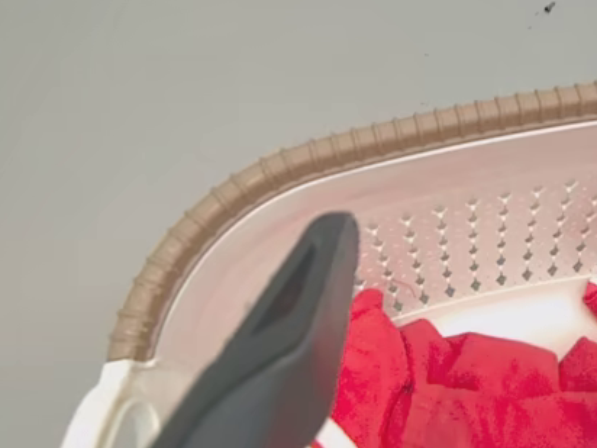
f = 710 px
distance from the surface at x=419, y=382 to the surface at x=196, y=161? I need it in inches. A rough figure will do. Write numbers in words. Seven inches.
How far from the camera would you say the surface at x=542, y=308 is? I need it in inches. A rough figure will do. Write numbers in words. Twelve inches.
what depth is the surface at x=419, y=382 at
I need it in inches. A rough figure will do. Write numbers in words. Ten inches.
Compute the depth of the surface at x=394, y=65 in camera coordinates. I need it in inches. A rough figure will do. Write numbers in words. Fifteen inches.
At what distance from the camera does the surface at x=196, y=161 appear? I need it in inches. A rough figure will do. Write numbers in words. Sixteen inches.
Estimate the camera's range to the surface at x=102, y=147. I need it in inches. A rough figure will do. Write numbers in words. Sixteen inches.
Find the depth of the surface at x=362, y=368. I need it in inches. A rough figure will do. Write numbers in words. Ten inches.
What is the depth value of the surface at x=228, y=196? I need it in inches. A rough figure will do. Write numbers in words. Eight inches.
